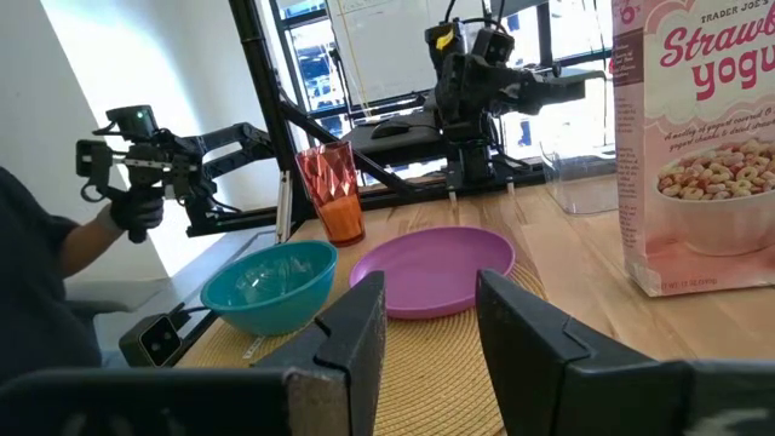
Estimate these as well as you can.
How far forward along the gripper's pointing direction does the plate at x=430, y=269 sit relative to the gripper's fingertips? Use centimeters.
34.6 centimeters
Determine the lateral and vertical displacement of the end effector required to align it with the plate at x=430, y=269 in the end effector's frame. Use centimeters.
right 3.2 centimeters, then down 17.6 centimeters
